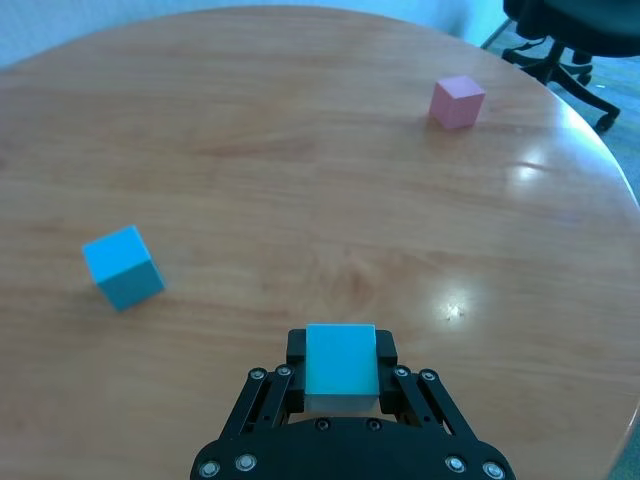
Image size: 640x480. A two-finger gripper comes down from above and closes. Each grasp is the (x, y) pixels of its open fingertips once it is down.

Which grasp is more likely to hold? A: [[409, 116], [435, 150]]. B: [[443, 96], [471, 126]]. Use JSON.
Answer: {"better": "B", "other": "misses"}

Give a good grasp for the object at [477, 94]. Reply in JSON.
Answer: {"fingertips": [[431, 90], [480, 134]]}

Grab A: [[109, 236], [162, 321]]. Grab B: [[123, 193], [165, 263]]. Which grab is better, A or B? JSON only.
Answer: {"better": "A", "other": "finger_hits_object"}

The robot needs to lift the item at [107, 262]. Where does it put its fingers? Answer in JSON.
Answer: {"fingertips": [[86, 297], [172, 256]]}

